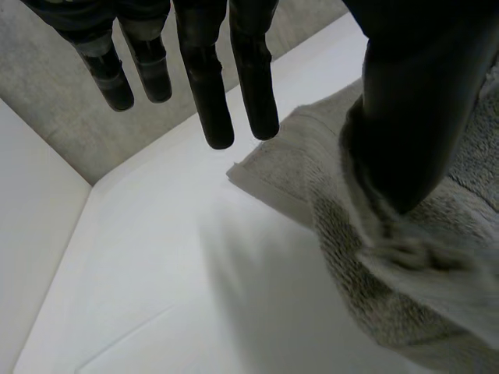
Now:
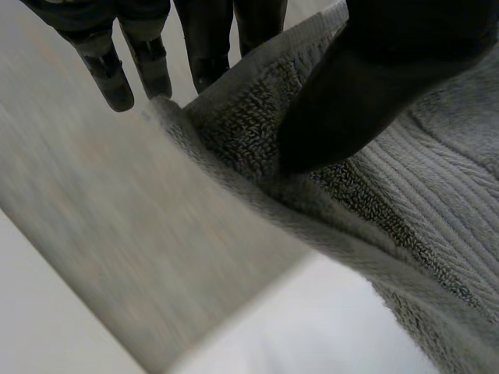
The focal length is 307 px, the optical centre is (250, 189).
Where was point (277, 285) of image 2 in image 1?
[190, 114]
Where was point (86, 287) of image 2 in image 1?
[13, 97]
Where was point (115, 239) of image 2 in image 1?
[35, 53]
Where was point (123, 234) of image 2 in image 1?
[42, 50]
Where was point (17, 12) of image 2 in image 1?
out of view
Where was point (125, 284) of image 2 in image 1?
[51, 98]
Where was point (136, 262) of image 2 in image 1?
[59, 78]
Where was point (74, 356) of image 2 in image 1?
[7, 143]
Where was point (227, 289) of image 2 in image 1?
[145, 113]
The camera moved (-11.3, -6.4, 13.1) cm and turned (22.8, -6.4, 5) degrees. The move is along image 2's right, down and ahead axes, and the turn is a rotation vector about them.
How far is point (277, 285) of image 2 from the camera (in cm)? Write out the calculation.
Match in image 1: (190, 114)
Lens distortion: small
Without the rotation = (190, 114) rotated by (-22.8, 6.4, -5) degrees = (225, 242)
Disparity in x = 225 − 277 = -52 px
Pixels from centre = 225 − 250 = -25 px
Depth = (focal length × move right − pixels from centre × move ahead) ÷ disparity = (307 × (-11.3) − (-25) × 13.1) ÷ (-52) = (-3469.1 − (-327.5)) ÷ (-52) = -3141.6 ÷ (-52) = 60.4 cm
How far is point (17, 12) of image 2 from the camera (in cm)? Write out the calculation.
Match in image 1: out of view, so can't triangulate
Estimated depth ≈ 49.7 cm
